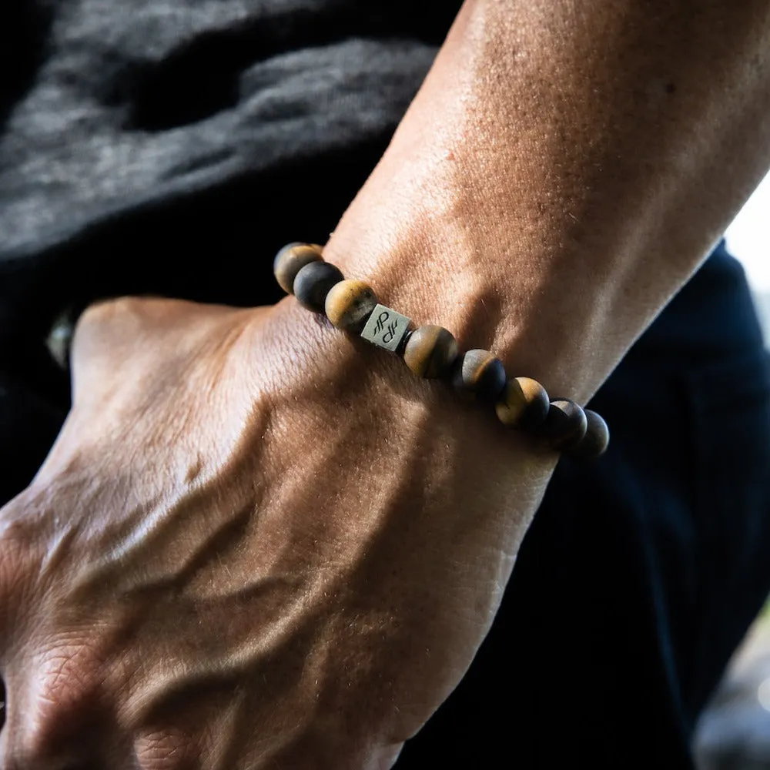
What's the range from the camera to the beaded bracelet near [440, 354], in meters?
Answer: 0.202
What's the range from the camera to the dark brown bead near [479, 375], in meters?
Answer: 0.203
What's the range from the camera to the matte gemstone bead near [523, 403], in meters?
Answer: 0.204
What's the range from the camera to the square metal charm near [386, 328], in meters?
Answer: 0.207
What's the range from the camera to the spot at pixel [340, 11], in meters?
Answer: 0.254
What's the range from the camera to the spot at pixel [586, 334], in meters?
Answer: 0.214
